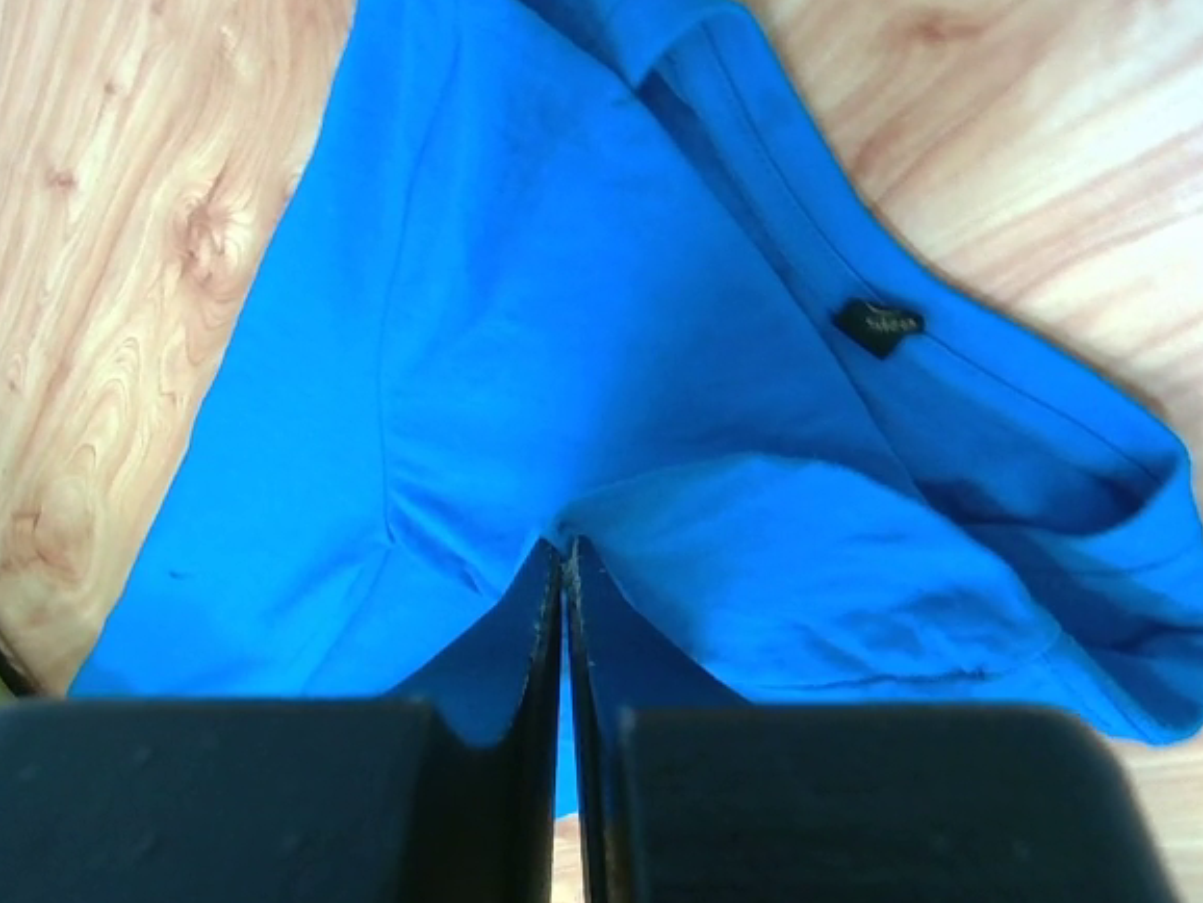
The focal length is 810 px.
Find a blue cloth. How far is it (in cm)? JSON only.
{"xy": [573, 240], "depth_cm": 21.3}
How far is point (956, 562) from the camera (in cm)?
19.8
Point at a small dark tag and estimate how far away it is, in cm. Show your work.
Pixel: (875, 327)
Opposite edges: (836, 321), (907, 336)
Span in pixels = sqrt((907 - 836)^2 + (336 - 321)^2) = 73 px
Physical span ≈ 1.7 cm
Distance from the camera = focal length * physical span / span in pixels = 810 * 1.7 / 73 = 18.9 cm
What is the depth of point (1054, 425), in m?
0.190
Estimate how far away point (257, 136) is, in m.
0.255
